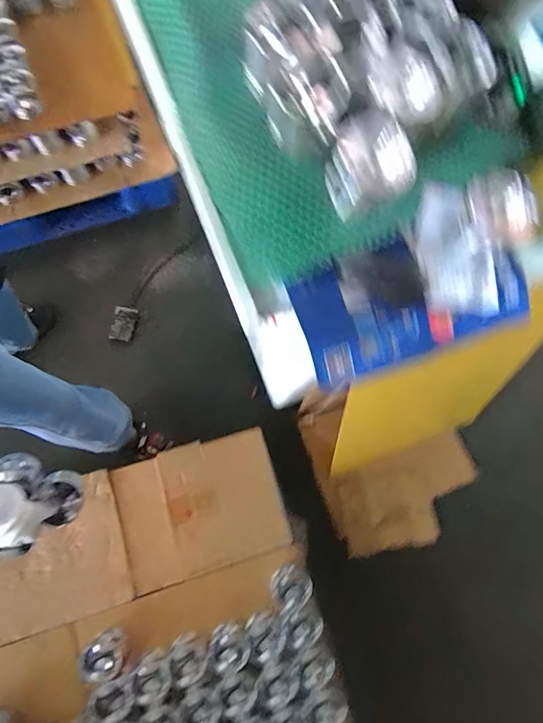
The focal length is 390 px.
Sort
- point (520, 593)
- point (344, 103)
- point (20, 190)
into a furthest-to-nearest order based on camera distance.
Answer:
point (520, 593) > point (20, 190) > point (344, 103)

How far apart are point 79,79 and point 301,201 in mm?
1035

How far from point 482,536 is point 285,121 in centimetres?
226.9

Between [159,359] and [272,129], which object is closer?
[272,129]

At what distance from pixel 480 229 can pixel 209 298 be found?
911 mm

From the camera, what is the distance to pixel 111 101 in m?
1.09

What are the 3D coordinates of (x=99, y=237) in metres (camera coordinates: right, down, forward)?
(-0.531, -0.385, 1.196)

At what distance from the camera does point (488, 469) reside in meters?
2.06

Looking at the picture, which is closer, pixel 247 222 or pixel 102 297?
pixel 247 222

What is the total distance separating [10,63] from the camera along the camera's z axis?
36.53 inches

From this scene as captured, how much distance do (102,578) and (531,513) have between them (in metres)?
2.04

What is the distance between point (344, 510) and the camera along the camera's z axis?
1098 mm

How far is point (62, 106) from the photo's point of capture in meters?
1.09

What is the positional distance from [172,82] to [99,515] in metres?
0.89

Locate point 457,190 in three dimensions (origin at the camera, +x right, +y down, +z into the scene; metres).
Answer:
(0.241, -0.221, 0.499)

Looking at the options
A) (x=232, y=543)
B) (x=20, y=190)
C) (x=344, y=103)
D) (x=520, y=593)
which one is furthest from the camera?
(x=520, y=593)

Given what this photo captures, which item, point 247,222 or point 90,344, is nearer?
point 247,222

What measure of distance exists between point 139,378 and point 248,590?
0.64 meters

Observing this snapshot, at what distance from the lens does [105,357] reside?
3.712ft

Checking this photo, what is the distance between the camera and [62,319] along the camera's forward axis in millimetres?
1113

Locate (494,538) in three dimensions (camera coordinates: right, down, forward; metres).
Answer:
(1.165, 0.926, 2.014)

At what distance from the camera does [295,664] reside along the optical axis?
850mm

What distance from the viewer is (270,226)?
1.557 feet
